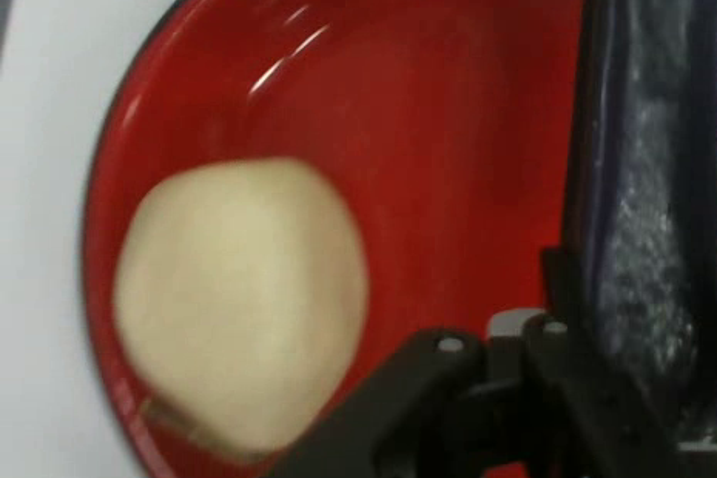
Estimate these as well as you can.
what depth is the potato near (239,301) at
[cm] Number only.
26.4
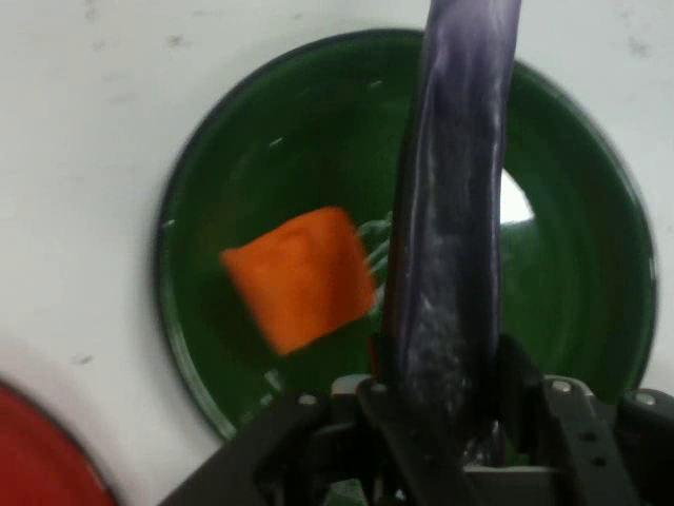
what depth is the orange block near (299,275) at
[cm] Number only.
24.7
